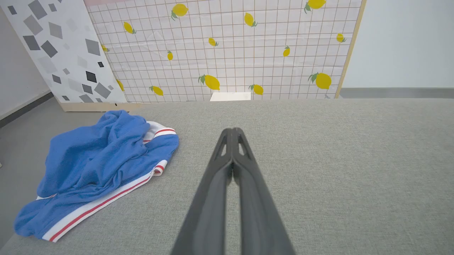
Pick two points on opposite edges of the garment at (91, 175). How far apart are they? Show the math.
Physical size ≈ 12.7 cm
Opposite edges: (64, 133), (109, 203)
Size in pixels = √((109 − 64)² + (203 − 133)²) = 83 px
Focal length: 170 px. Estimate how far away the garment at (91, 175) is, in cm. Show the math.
Distance from the camera = focal length × physical size / size in pixels = 170 × 12.7 / 83 = 26.0 cm
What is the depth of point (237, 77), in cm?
92.9
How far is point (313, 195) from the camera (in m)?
0.23
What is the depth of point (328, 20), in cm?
73.1
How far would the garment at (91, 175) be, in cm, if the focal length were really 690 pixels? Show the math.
Distance from the camera = focal length × physical size / size in pixels = 690 × 12.7 / 83 = 105.6 cm
